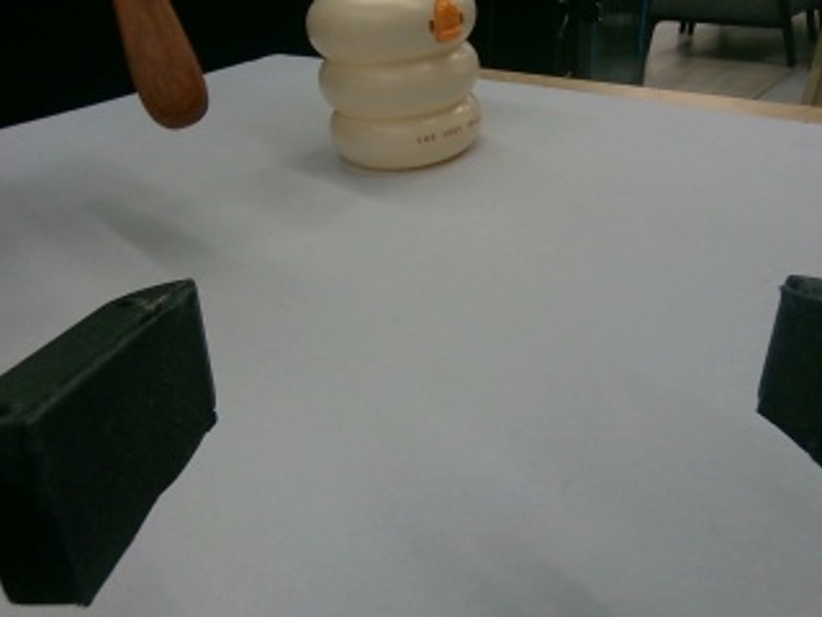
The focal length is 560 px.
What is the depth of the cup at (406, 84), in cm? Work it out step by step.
Real size ≈ 9.5 cm
Endpoints: (319, 84), (473, 84)
Size in the image = 473 - 319 = 154 px
Distance = focal length * real size / size in the image = 560 * 9.5 / 154 = 34.5 cm
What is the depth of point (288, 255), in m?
0.285
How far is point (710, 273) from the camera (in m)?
0.238
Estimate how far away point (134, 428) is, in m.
0.070
